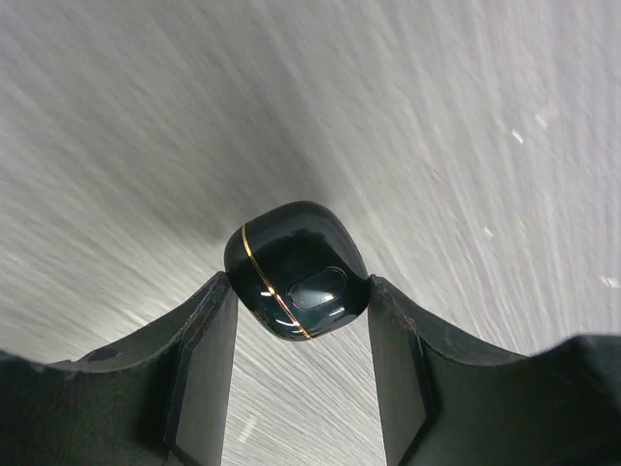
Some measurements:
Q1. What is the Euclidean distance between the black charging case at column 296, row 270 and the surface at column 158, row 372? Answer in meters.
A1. 0.061

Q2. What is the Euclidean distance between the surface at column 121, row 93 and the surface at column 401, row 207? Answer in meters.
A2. 0.126

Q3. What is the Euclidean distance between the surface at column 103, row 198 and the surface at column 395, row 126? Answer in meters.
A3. 0.118

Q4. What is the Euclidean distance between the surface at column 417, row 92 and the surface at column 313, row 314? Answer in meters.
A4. 0.100

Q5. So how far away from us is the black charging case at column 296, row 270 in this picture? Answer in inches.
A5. 4.9

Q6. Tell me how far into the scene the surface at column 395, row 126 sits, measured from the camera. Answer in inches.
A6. 6.4

